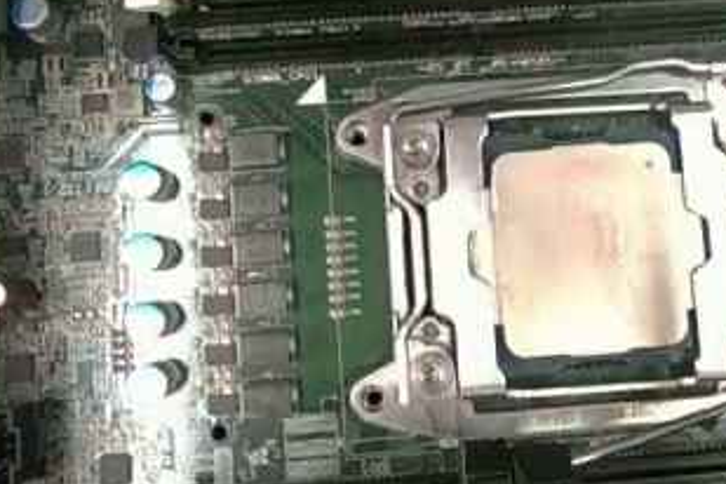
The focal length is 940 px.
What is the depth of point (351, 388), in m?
0.195
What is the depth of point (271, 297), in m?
0.191
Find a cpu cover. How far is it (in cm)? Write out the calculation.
Pixel: (424, 236)
Edge pixels: (565, 80), (581, 432)
Size in the image = √((581 − 565)² + (432 − 80)²) = 352 px
Real size ≈ 7.5 cm
Depth = focal length × real size ÷ size in the image = 940 × 7.5 ÷ 352 = 20.0 cm
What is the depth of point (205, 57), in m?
0.198
